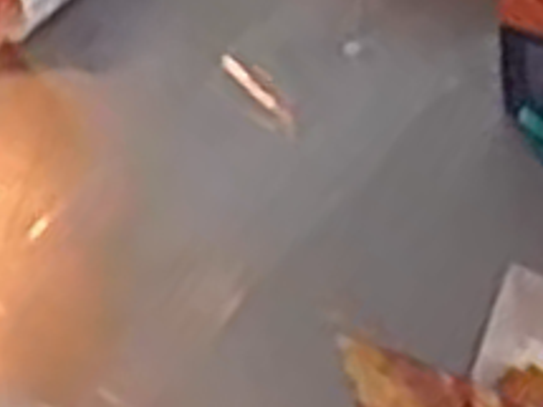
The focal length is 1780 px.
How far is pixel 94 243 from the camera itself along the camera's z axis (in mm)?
796

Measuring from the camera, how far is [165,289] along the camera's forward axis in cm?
78.5

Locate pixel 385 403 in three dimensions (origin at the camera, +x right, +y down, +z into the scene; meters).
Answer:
(0.036, 0.064, 0.573)

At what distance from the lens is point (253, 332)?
76.4 cm

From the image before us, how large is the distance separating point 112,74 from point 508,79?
7.58 inches

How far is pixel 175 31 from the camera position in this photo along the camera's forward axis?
2.828 feet

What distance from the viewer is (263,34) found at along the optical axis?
85.5 centimetres

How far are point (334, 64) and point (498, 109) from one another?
84mm

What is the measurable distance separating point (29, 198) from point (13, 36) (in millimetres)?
91

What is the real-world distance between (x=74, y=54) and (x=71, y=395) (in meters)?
0.188

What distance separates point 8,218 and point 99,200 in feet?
0.131

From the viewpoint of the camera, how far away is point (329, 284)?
76.7 centimetres

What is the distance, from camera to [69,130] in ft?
2.756

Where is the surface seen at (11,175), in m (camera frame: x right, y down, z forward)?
(-0.116, -0.012, 0.825)

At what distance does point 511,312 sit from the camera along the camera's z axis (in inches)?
27.31

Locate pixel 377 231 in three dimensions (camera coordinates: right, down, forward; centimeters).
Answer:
(4.6, 1.2, 77.4)

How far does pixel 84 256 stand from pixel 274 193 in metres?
0.087

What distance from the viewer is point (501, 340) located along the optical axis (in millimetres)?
701
